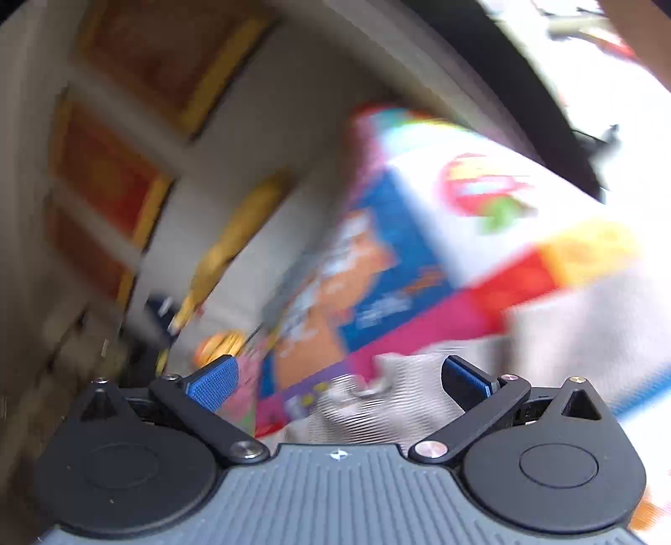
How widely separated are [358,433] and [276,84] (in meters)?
1.154

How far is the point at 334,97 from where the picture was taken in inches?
38.14

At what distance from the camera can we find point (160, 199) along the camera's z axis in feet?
4.695

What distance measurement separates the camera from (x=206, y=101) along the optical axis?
1067mm

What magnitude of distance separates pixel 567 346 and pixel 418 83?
0.456 meters

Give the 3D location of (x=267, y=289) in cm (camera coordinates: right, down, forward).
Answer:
(-30.1, 1.9, 131.9)

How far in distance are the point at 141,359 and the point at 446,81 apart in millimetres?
2864

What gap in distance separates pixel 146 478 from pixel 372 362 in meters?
0.356

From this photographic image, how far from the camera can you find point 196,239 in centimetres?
154.6

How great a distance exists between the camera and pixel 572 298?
21.1 cm

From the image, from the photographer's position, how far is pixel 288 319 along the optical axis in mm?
560

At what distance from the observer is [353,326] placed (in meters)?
0.406

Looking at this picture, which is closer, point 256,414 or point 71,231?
point 256,414

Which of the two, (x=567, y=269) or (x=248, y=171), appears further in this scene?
(x=248, y=171)

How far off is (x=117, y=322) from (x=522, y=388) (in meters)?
3.164

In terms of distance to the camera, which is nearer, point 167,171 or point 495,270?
point 495,270

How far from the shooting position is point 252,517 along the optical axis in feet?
0.121

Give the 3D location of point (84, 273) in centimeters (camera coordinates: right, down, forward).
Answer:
(-219.7, -9.5, 205.3)

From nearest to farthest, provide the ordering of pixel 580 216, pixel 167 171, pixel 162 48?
pixel 580 216
pixel 162 48
pixel 167 171

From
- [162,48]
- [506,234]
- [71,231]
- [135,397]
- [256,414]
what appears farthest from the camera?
[71,231]

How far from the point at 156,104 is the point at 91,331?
2.360 m

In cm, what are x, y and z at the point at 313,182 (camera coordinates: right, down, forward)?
(-8.0, -34.4, 101.7)

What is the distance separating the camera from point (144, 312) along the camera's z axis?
213.6 cm
